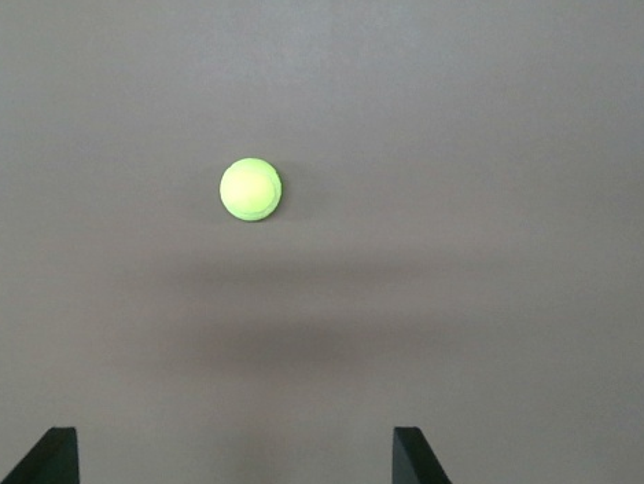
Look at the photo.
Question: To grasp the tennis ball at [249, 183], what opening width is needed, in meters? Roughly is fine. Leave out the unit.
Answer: 0.06

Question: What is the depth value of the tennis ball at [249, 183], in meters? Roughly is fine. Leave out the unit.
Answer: 0.55

